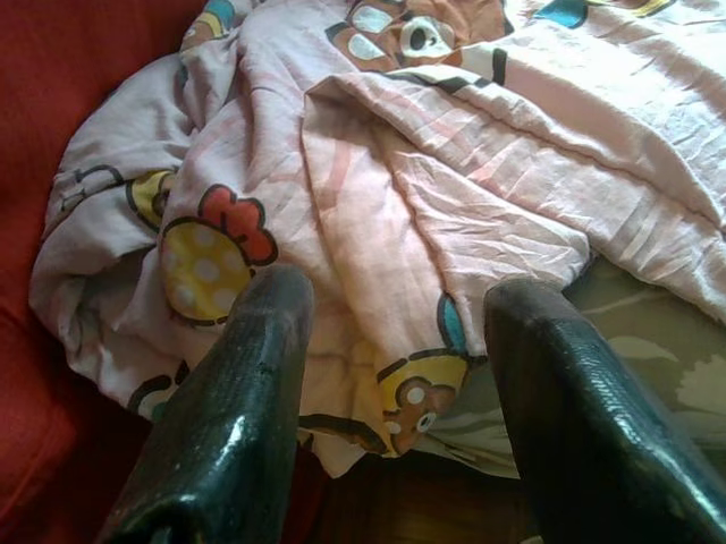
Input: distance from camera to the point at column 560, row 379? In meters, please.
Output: 0.065
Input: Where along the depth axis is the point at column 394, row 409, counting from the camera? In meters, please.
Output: 0.248
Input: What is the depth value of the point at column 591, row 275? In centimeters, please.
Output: 28.8
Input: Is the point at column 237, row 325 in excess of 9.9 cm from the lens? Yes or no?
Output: No
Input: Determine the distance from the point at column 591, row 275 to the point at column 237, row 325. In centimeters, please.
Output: 27.4
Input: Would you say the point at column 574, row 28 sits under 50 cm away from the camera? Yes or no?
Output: Yes
